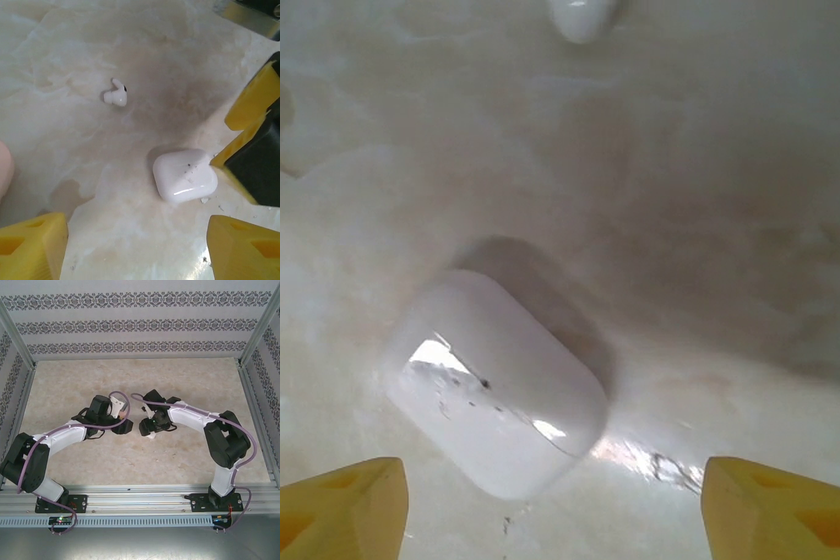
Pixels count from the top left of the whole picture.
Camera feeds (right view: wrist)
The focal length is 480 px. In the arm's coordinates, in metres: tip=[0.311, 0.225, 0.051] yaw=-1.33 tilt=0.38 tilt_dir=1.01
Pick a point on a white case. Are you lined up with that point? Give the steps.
White case: at (496, 386)
Spot straight below the gripper: (580, 430)
Gap right in the image ~ -0.020 m
Gap up in the image ~ 0.010 m
Image right, in the arm's axes = (cos(yaw), sin(yaw)) = (cos(-1.33), sin(-1.33)) = (0.238, -0.971)
Image up, in the arm's axes = (-sin(yaw), cos(yaw)) = (0.971, 0.238)
Move = gap right * image right + gap up * image up = -0.020 * (0.238, -0.971) + 0.010 * (0.971, 0.238) = (0.005, 0.022) m
Target = tip + move = (0.311, 0.225) + (0.005, 0.022) = (0.316, 0.247) m
Distance to move = sqrt(0.005**2 + 0.022**2) = 0.023 m
Lined up (within 0.02 m)? 0.023 >= 0.02, so no
